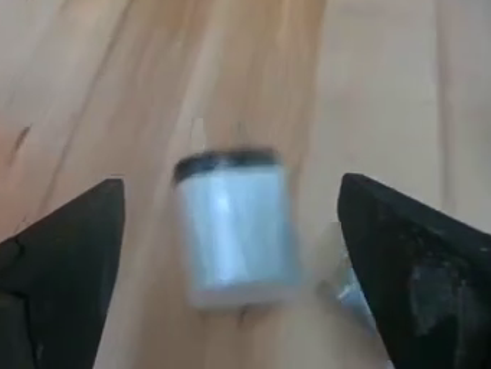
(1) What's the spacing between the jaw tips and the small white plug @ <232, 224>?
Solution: 0.6 centimeters
